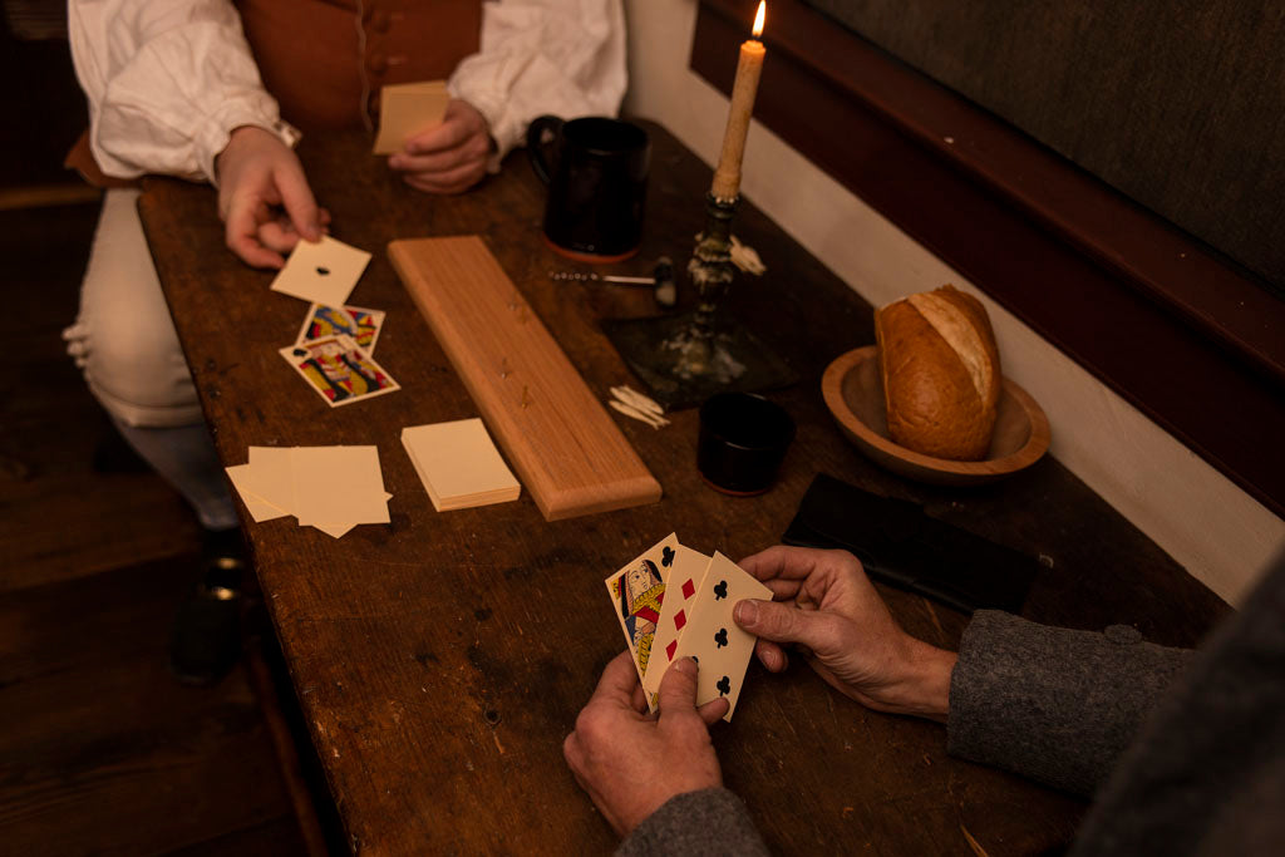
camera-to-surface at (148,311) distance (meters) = 1.380
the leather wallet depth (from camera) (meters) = 1.026
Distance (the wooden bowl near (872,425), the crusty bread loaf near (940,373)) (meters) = 0.092
